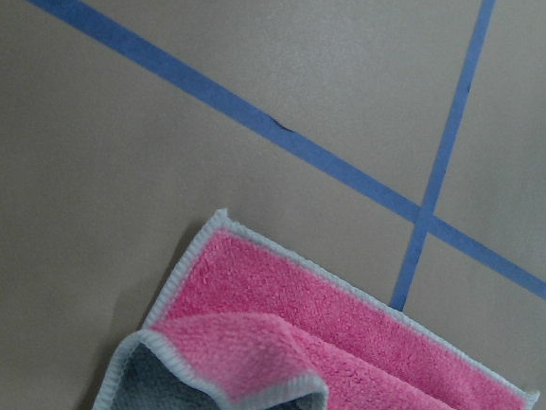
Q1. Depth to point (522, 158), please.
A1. 27.4 cm

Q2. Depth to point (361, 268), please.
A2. 21.6 cm

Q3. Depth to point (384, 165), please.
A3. 22.3 cm

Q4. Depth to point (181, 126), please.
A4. 17.6 cm

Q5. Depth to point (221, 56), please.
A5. 18.4 cm

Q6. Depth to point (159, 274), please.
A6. 17.2 cm

